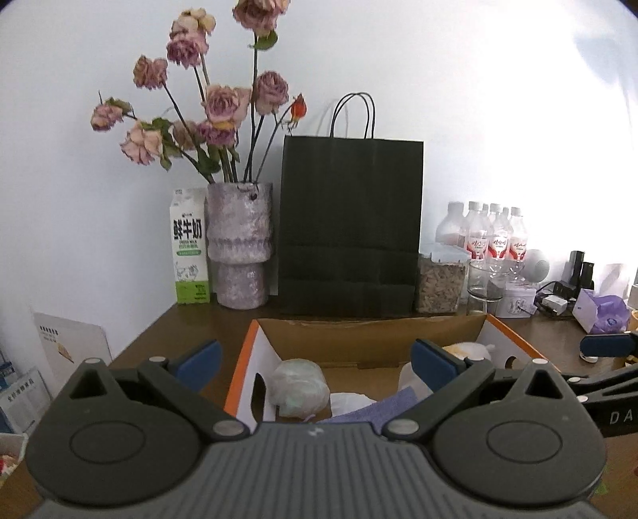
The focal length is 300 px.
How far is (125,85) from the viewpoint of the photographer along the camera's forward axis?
542 millimetres

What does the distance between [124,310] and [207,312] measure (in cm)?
36.9

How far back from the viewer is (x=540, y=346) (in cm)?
40.0

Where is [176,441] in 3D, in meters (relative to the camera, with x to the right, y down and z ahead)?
(-0.029, 0.037, 0.050)

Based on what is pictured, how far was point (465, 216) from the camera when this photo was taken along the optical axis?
59.6 cm

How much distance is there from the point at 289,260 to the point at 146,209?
0.397 meters

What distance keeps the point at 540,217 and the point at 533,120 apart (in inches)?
9.95

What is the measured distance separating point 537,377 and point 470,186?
0.627m

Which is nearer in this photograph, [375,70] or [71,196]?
[375,70]

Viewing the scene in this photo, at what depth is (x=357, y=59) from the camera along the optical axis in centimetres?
52.8

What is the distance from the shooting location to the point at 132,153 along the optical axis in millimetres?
375

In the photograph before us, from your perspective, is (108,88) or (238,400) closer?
(238,400)

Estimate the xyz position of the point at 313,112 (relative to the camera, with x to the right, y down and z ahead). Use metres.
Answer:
(-0.007, -0.323, 0.565)

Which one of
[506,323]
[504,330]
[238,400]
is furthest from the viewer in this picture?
[506,323]

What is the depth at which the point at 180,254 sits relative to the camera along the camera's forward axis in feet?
1.794

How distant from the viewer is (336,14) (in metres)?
0.495

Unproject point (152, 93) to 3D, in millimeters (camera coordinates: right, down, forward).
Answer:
(-399, -420, 552)

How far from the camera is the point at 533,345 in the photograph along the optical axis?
1.338 feet

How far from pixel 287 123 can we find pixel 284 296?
306 mm

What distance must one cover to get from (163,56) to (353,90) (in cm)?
47.8

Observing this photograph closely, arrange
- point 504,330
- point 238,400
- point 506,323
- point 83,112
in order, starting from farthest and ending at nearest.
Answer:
point 83,112 > point 506,323 > point 504,330 > point 238,400

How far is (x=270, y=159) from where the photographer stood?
1.909ft

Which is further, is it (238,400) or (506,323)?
(506,323)
